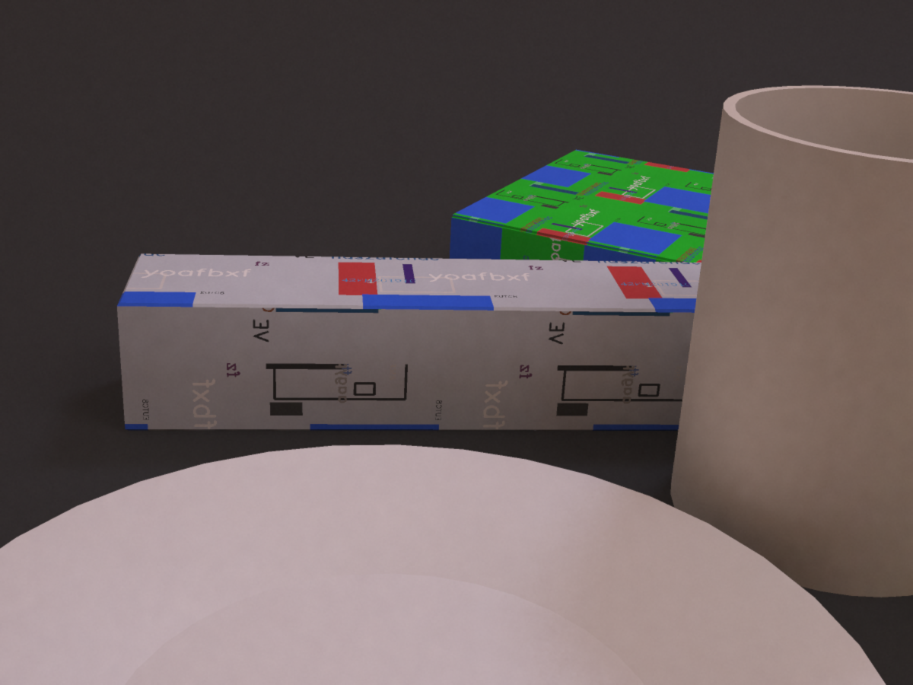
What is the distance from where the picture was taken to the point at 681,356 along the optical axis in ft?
1.233

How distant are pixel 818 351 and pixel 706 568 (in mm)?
58

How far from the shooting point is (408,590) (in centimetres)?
29.3

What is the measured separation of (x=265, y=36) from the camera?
3.357 ft

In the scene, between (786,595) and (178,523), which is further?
(178,523)

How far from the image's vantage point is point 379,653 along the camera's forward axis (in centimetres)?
27.0

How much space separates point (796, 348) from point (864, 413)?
0.072 feet

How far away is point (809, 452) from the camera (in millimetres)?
296

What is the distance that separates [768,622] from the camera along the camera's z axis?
27.2cm

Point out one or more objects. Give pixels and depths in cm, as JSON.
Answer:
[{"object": "box", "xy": [404, 343], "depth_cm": 36.5}]

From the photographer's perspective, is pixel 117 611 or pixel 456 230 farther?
pixel 456 230

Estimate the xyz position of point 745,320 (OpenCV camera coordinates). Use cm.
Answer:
(7.1, -0.5, 29.9)

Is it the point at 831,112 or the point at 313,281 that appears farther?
the point at 313,281

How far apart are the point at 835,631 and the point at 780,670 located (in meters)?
0.017

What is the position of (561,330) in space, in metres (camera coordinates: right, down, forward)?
(0.032, -0.004, 0.368)

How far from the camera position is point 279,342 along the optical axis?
14.22 inches

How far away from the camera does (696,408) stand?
0.324 meters

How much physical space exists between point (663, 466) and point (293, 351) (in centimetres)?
11.7
